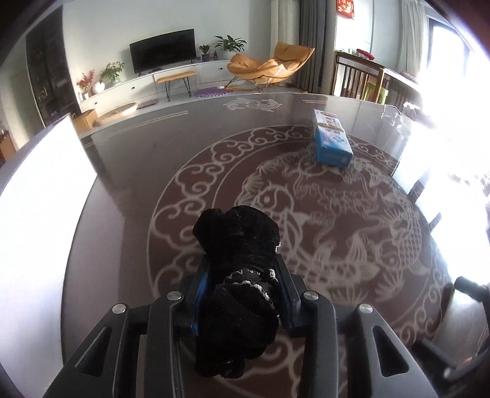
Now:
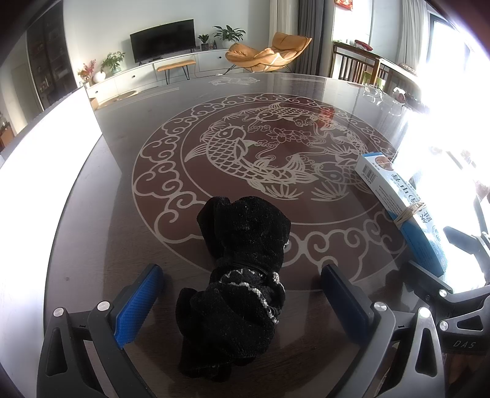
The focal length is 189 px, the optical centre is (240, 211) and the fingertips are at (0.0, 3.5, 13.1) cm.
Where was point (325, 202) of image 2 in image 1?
[387, 301]
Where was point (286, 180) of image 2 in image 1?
[351, 280]
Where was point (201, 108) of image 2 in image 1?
[225, 149]
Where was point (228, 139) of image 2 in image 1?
[274, 210]
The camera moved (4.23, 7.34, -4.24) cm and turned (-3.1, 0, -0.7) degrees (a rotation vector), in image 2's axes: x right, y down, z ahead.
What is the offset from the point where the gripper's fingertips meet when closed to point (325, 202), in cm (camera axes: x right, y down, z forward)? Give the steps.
Same point in image 1: (387, 301)
Lens distortion: too large to triangulate
Depth ≈ 14.8 cm
Right of the camera ≈ 7.2 cm
Down from the camera ≈ -0.8 cm
From the fingertips = (right, down, depth) − fingertips = (7.2, -0.8, 14.8) − (0.0, 3.5, 13.1) = (7.2, -4.3, 1.7) cm
Between the fingers? no
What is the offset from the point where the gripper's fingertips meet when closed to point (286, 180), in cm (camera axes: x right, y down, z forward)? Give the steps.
Same point in image 1: (351, 280)
Lens distortion: too large to triangulate
Depth ≈ 16.3 cm
Right of the camera ≈ 4.1 cm
Down from the camera ≈ -2.8 cm
From the fingertips = (right, down, depth) − fingertips = (4.1, -2.8, 16.3) − (0.0, 3.5, 13.1) = (4.1, -6.3, 3.2) cm
Between the fingers? no
